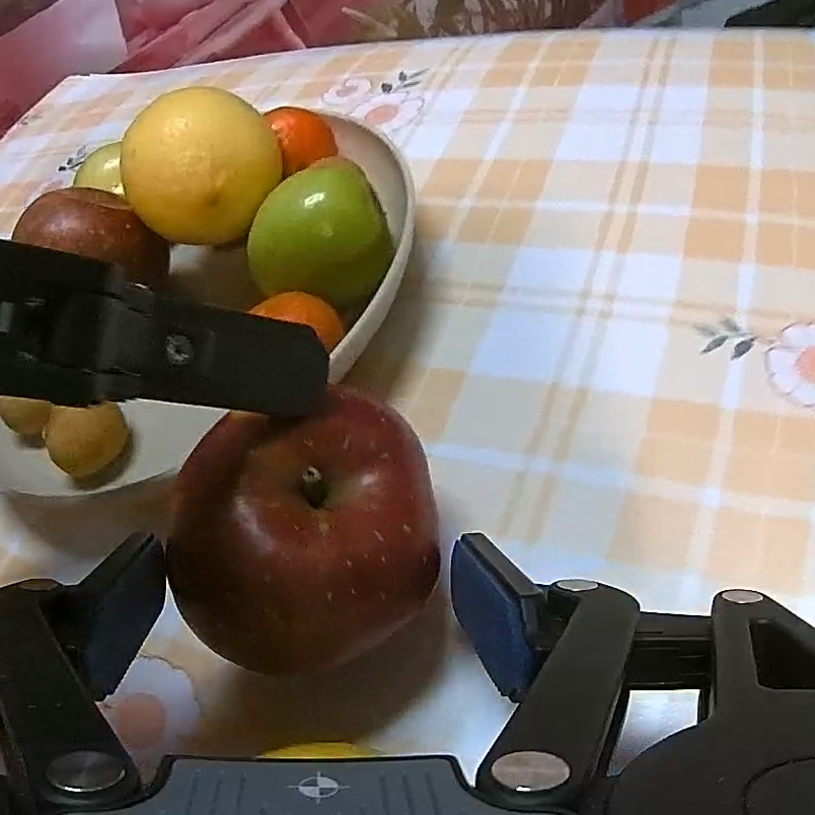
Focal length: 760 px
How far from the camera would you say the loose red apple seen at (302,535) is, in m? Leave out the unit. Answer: 0.125
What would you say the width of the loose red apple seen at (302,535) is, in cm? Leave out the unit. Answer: 5.0
